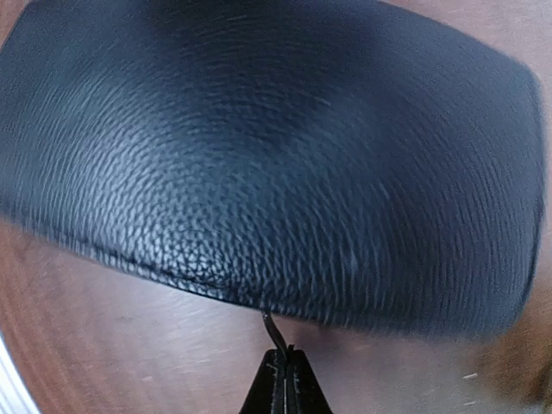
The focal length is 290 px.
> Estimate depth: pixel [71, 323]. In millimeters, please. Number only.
113
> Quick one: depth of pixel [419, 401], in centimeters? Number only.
11.0
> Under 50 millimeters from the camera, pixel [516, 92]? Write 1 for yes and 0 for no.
0
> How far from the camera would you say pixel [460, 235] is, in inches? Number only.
3.6
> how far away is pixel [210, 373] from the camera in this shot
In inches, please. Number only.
4.4
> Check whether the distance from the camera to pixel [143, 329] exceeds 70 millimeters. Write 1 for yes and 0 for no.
1
